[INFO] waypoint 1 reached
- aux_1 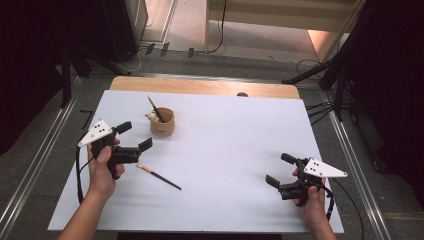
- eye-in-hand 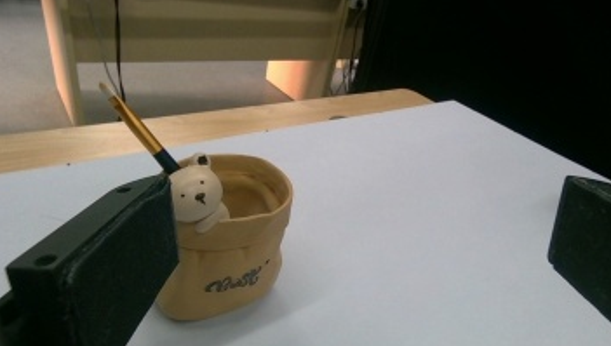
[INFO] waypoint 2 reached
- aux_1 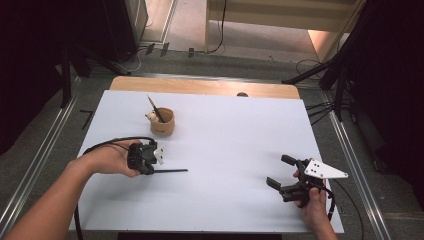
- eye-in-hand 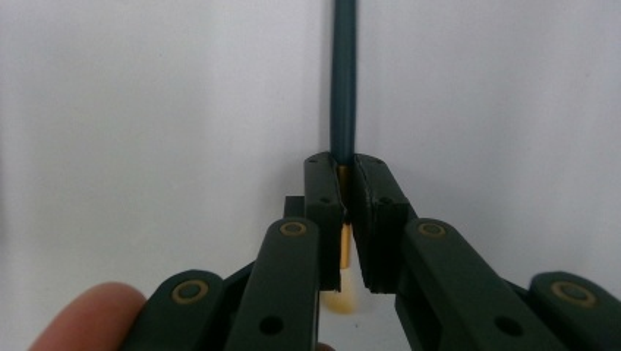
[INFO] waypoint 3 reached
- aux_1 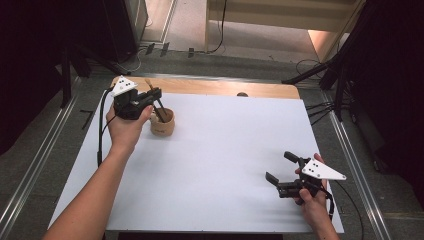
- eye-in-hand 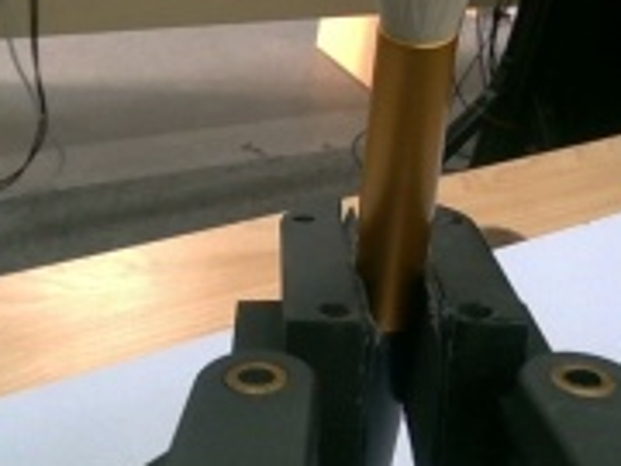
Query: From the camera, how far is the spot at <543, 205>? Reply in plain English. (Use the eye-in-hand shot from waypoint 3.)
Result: Its depth is about 53.1 centimetres.
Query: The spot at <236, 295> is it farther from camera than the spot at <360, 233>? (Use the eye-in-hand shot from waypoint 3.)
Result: Yes
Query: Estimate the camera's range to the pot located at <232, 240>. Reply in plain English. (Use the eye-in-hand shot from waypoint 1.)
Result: It's 20.0 centimetres away.
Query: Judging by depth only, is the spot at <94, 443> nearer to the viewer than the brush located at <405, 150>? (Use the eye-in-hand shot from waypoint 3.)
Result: No
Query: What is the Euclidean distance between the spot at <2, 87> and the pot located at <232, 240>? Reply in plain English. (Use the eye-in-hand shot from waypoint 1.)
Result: roughly 217.4 centimetres
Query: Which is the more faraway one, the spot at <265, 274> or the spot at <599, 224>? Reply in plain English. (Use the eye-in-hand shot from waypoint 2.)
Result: The spot at <599, 224>, it's more distant.
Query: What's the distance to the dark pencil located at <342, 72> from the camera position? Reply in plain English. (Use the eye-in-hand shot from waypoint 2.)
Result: Roughly 9.7 centimetres.
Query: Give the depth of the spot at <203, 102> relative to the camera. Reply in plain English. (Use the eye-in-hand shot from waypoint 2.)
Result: That's 10.3 centimetres.
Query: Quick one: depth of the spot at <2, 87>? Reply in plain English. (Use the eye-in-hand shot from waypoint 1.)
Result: Approximately 183.0 centimetres.
